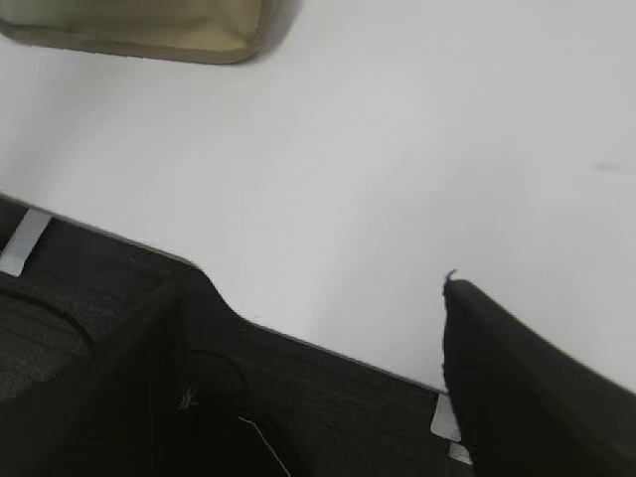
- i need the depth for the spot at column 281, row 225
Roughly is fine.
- It's about 33 centimeters away.
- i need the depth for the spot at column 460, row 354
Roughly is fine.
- It's about 11 centimeters away.
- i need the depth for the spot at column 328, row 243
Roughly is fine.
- It's about 32 centimeters away.
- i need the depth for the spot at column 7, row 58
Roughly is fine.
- It's about 39 centimeters away.
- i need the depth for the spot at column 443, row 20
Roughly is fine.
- It's about 39 centimeters away.
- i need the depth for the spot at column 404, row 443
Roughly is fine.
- It's about 83 centimeters away.
